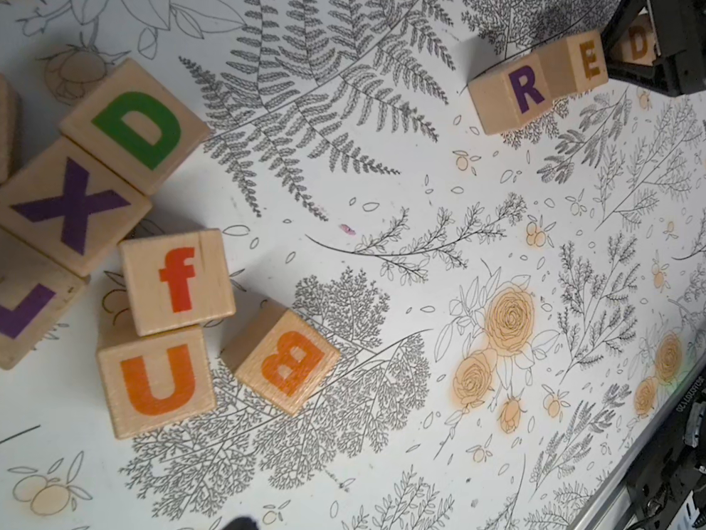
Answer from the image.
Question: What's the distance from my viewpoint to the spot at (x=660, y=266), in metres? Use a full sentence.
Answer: The spot at (x=660, y=266) has a depth from the camera of 0.335m.

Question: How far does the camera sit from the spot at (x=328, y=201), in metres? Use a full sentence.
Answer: The camera is separated from the spot at (x=328, y=201) by 0.234m.

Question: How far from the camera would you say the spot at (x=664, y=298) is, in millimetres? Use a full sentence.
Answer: The spot at (x=664, y=298) sits 340mm from the camera.

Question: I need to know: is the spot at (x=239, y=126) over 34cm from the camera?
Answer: No

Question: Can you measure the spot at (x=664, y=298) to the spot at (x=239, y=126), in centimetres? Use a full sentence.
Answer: The distance separating the spot at (x=664, y=298) and the spot at (x=239, y=126) is roughly 32.8cm.

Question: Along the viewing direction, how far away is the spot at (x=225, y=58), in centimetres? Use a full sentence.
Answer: The z-distance from the camera to the spot at (x=225, y=58) is 21.4cm.

